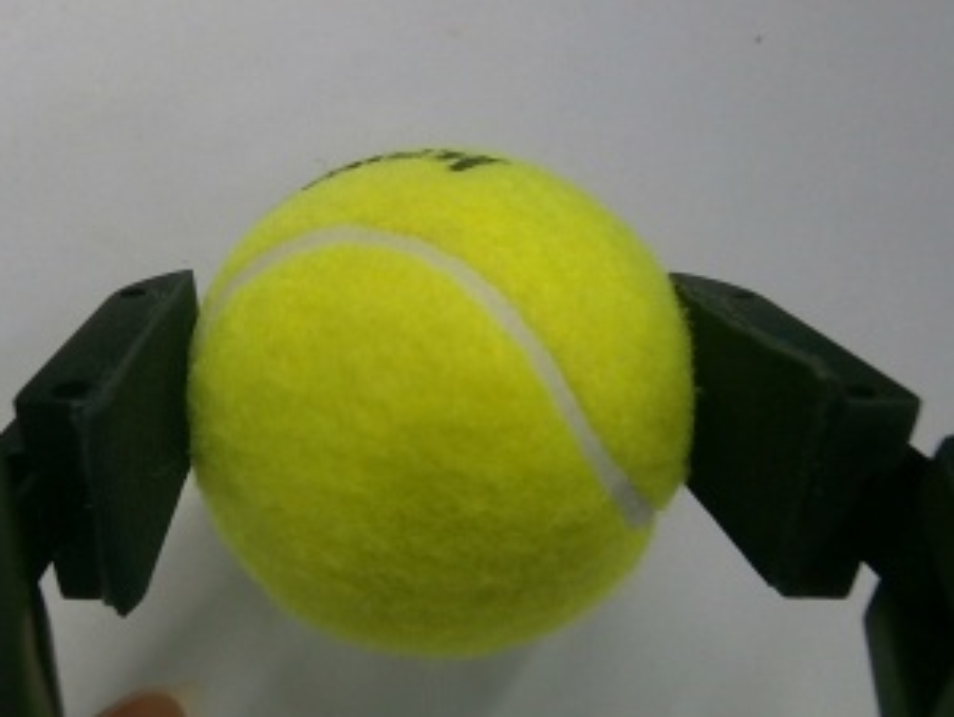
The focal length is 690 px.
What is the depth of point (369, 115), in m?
0.181
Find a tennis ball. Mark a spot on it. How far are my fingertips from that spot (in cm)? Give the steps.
Where the fingertips would meet: pixel (413, 350), depth: about 10.8 cm
Tennis ball: pixel (442, 401), depth: about 7.7 cm
Ahead = object depth - fingertip depth = 7.7 - 10.8 = -3.1 cm
Right of the fingertips: about 0.2 cm
Down from the fingertips: about 0.7 cm
Total distance = sqrt(ahead^2 + right^2 + down^2) = sqrt((-3.1)^2 + 0.2^2 + 0.7^2) = 3.2 cm
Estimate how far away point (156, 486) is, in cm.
9.1
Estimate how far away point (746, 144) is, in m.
0.204
